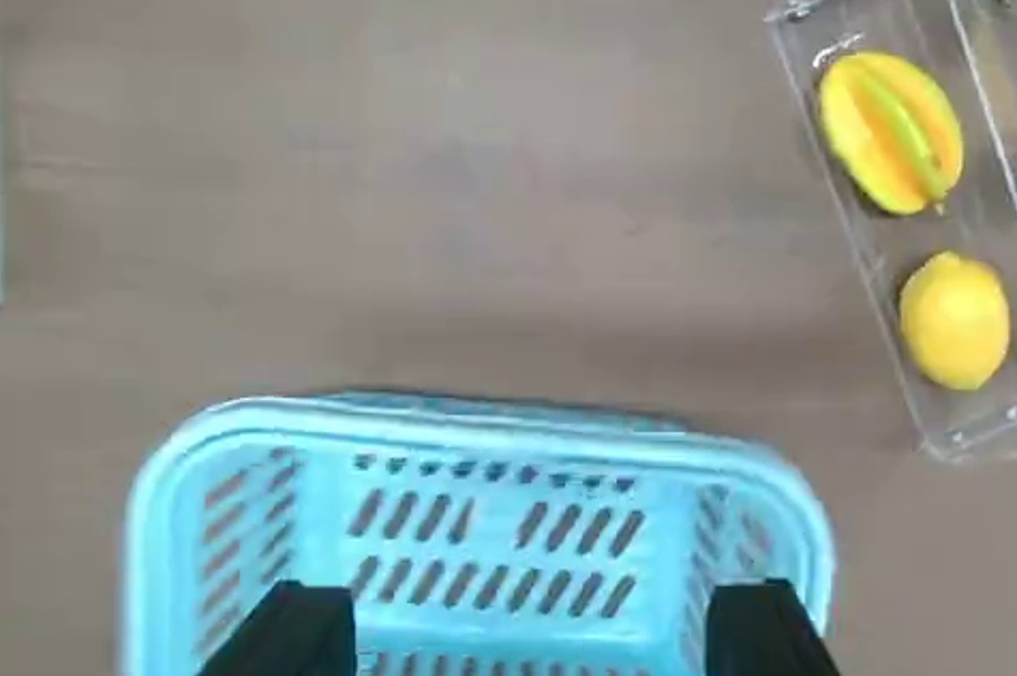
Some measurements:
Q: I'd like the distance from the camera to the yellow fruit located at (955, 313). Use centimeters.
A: 49.7 cm
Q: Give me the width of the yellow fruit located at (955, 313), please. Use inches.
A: 2.5 in
